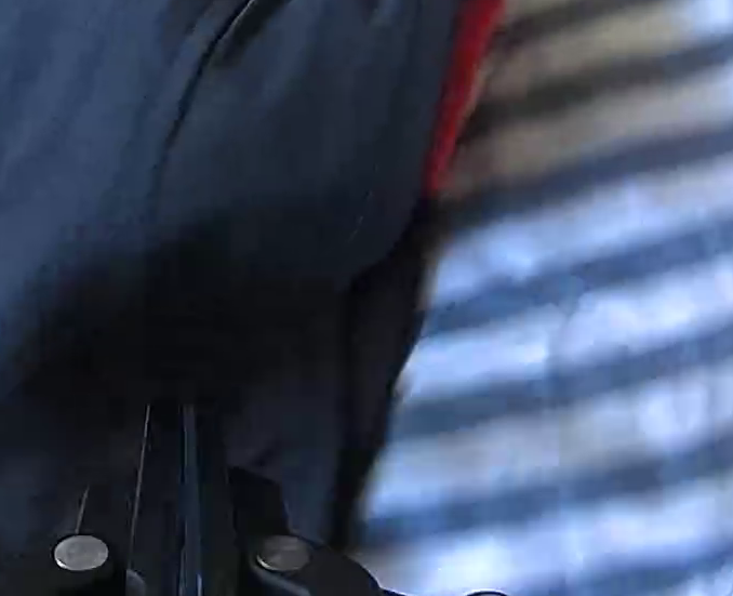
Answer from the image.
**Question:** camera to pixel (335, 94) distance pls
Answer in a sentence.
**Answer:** The estimated depth of pixel (335, 94) from the camera is 14.1 cm.

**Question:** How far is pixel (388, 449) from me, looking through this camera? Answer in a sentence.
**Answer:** Seen from the camera, pixel (388, 449) lies at a depth of 14.5 cm.

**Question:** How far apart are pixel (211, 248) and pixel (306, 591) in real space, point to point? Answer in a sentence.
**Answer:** The 3D distance between pixel (211, 248) and pixel (306, 591) comes to 8.8 cm.

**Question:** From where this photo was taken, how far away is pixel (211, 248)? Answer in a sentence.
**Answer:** The camera sees pixel (211, 248) at a depth of 14.1 cm.

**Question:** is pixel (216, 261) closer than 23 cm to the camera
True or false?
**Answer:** true

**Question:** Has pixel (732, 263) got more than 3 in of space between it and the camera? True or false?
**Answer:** true

